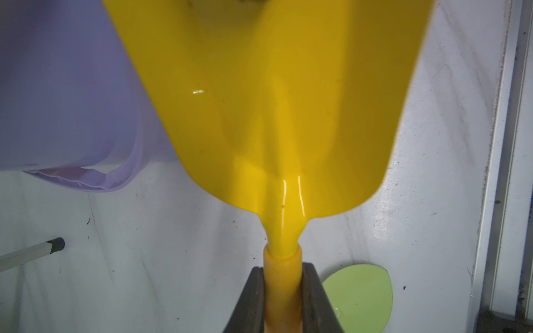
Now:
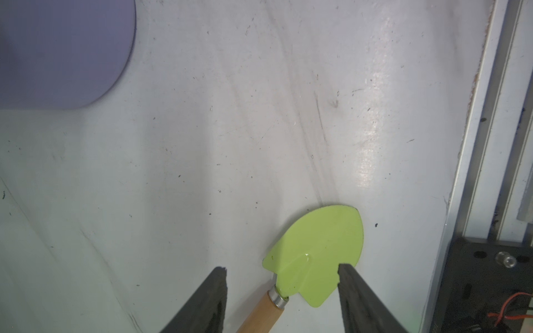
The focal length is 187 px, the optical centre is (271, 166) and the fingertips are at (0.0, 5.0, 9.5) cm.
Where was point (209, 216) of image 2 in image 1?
[253, 260]
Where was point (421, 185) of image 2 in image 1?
[445, 254]
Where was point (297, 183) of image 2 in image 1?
[333, 239]
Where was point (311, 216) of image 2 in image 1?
[344, 272]
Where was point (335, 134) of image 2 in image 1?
[367, 201]
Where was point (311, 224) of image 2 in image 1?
[344, 280]
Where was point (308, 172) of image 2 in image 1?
[343, 231]
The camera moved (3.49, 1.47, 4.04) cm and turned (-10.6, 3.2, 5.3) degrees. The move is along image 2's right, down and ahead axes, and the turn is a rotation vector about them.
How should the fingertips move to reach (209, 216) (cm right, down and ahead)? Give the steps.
Same point in image 1: (253, 260)
Lens distortion: small
Without the rotation = (253, 260) rotated by (10.6, -3.2, -5.3) degrees = (251, 222)
Disparity in x = 251 - 209 = 42 px
Pixels from centre = 251 - 271 = -20 px
Depth = (focal length * move right - pixels from centre * move ahead) / disparity = (187 * 3.49 - (-20) * 4.04) / 42 = (652.63 - (-80.8)) / 42 = 733.43 / 42 = 17.5 cm
Right of the camera ~ -5.8 cm
Down from the camera ~ 4.4 cm
From the fingertips = (right, down, depth) - fingertips = (-5.8, 4.4, 17.5) - (0.0, 5.0, 9.5) = (-5.8, -0.6, 8.0) cm
Is that point where the fingertips would close? no
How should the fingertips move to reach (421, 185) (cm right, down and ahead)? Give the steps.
Same point in image 1: (445, 254)
Lens distortion: small, but non-square pixels can throw off triangulation
Depth ~ 16.4 cm
Right of the camera = (x - centre x) * depth / focal length = (421 - 271) * 16.4 / 187 = 13.2 cm
Down from the camera = (y - centre y) * depth / focal length = (185 - 166) * 16.4 / 187 = 1.7 cm
From the fingertips = (right, down, depth) - fingertips = (13.2, 1.7, 16.4) - (0.0, 5.0, 9.5) = (13.2, -3.3, 6.9) cm
Is that point where the fingertips would close? no
